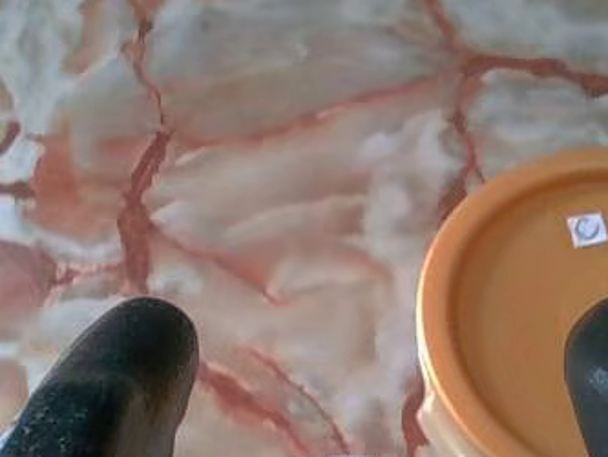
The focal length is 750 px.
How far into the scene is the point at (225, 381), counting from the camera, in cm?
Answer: Approx. 28.8 cm.
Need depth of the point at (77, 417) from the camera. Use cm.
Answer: Approx. 6.8 cm.
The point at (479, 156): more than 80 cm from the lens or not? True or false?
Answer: False.
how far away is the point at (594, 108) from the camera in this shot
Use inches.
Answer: Approx. 13.5 in.
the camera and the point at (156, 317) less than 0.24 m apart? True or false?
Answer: True.
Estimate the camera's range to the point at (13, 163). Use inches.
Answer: Approx. 14.6 in.
